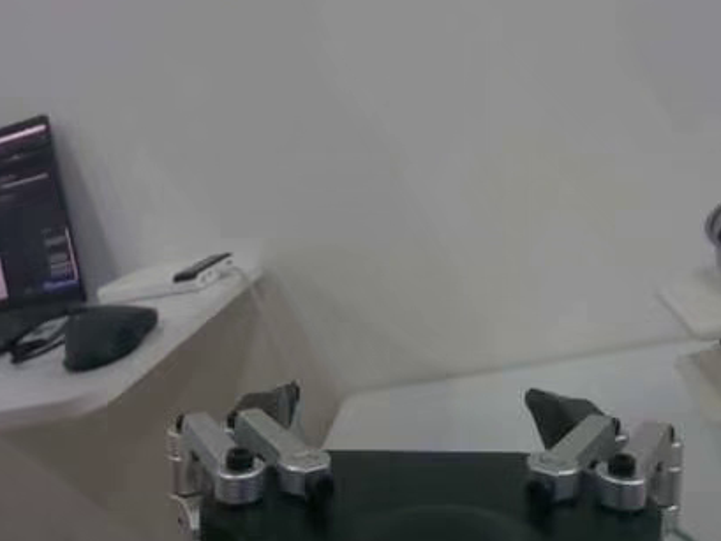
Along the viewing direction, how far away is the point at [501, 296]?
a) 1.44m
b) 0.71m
b)
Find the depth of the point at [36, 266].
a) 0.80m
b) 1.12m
a)
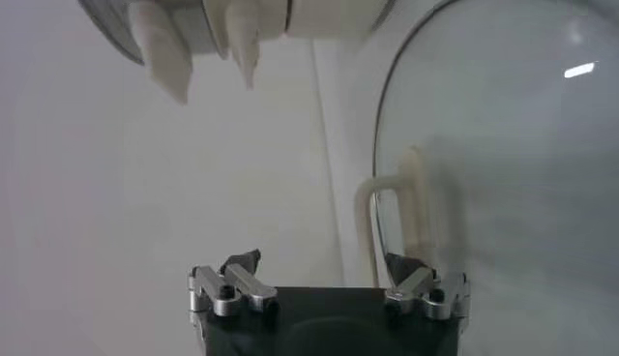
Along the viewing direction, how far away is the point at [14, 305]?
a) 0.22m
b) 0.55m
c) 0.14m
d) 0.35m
b)
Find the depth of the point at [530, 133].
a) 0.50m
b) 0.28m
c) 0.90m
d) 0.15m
d)
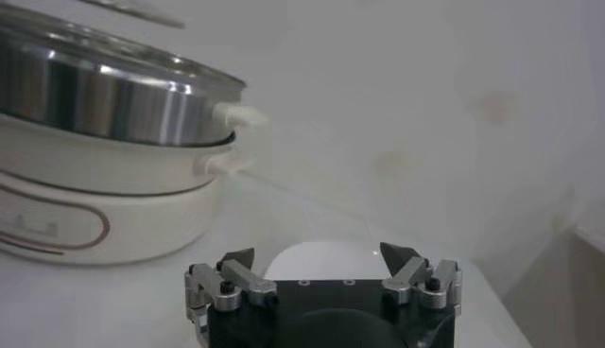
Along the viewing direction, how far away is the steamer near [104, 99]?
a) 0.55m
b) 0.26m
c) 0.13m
b)
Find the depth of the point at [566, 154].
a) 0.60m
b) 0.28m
a)
